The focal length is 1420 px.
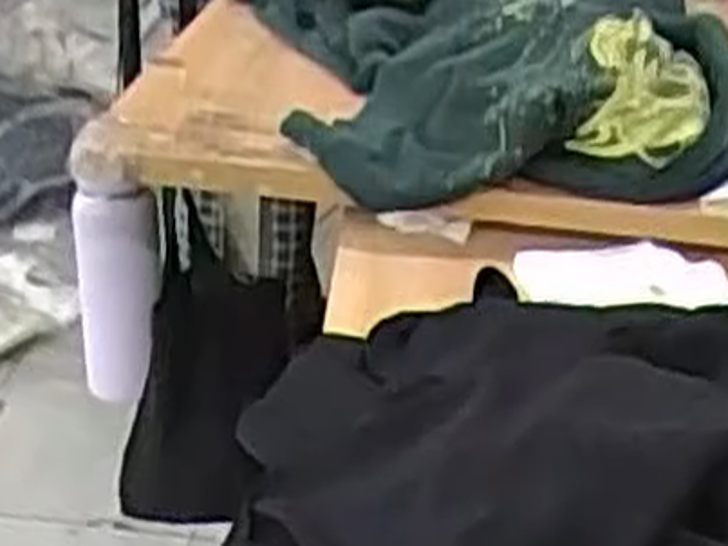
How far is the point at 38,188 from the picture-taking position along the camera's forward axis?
7.609 feet

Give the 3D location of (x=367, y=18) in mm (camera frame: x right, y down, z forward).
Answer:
(4, -233, 1319)

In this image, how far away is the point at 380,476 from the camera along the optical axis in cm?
77.2

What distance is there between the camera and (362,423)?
2.748ft

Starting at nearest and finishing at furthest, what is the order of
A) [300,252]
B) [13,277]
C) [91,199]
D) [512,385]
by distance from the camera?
[512,385] → [91,199] → [300,252] → [13,277]

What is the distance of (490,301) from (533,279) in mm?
181

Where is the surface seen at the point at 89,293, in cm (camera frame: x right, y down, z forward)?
(-24.7, 1.9, 131.6)

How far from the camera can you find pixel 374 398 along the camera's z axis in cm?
86.0

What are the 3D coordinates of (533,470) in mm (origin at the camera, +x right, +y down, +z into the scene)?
(86, 101, 717)

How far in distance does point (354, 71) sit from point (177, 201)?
0.199 m

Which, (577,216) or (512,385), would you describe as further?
(577,216)

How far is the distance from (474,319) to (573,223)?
7.71 inches

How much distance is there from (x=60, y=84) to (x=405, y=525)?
6.845 ft

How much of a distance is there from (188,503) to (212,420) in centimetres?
10.2

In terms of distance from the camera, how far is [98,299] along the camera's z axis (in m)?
1.300

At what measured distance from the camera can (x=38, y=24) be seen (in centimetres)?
269.3

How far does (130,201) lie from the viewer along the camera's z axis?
3.932ft

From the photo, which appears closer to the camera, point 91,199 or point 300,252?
point 91,199

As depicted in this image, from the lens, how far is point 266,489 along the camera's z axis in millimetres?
794

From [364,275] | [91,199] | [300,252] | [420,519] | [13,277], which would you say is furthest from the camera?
[13,277]

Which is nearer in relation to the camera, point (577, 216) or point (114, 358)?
point (577, 216)

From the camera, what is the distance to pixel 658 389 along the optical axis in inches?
30.62

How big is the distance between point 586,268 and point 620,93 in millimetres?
139
